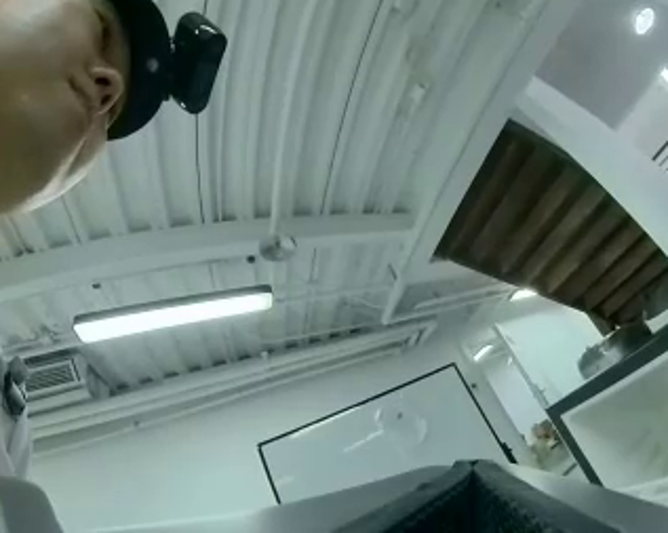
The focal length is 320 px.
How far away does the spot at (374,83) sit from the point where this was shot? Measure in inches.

About 62.3 in.

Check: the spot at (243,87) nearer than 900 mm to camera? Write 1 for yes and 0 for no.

0

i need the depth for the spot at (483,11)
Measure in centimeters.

About 131.1 cm.

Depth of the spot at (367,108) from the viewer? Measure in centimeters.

About 168.8 cm.

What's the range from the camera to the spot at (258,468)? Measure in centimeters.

About 278.6 cm.

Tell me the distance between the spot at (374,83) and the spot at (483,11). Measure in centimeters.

About 68.2 cm.

